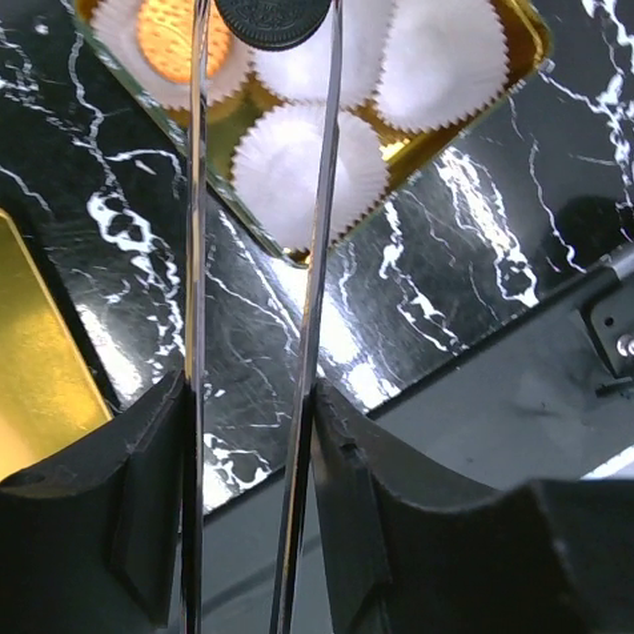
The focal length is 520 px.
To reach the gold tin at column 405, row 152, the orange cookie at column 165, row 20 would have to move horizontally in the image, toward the right.
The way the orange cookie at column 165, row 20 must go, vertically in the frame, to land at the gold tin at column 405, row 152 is down.
